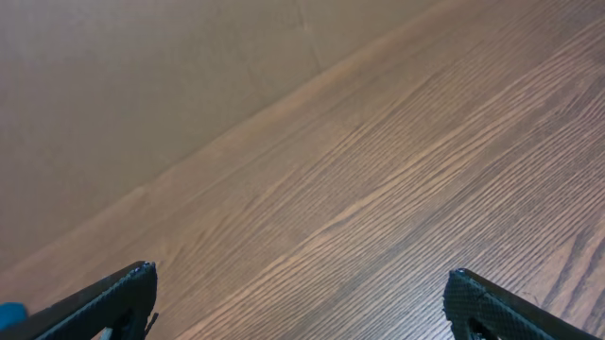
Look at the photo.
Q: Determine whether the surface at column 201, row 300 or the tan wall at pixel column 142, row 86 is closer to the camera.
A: The surface at column 201, row 300
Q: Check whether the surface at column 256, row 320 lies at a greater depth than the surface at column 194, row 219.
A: Nope
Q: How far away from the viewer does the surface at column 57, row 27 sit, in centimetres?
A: Approximately 45.1 cm
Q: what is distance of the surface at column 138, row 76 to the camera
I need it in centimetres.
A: Approximately 52.2 cm
